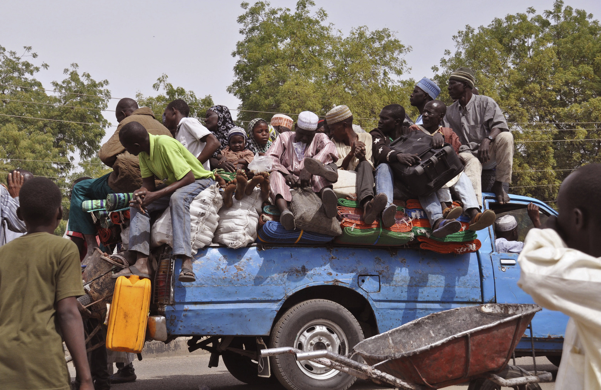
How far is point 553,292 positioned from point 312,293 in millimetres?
3583

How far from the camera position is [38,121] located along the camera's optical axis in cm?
2609

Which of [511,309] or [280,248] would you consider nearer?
[511,309]

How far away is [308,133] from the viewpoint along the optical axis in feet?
19.1

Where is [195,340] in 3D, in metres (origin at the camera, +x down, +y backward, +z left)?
(1.46, -5.28, 1.05)

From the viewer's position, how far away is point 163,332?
4.49 metres

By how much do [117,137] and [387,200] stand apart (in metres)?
2.95

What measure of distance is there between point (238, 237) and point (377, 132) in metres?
2.31

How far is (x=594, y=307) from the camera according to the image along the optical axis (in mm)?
1731

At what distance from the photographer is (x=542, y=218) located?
604 centimetres

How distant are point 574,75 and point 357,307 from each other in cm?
2349

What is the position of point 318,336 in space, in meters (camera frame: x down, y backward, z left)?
(1.34, -4.98, -0.17)

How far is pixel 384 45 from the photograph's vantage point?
23.7 meters

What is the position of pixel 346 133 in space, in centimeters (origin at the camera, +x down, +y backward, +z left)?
(-72, -619, -54)

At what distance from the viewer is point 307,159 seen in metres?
4.97

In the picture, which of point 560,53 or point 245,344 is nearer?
point 245,344

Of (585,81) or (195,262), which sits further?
(585,81)

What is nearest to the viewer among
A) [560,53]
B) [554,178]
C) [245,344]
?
[245,344]

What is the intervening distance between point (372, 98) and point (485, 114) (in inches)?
598

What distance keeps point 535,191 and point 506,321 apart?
70.7ft

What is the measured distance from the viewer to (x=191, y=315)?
4629 millimetres

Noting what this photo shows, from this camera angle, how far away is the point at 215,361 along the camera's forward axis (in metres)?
5.74

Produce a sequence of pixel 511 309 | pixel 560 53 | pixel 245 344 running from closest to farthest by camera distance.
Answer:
pixel 511 309, pixel 245 344, pixel 560 53
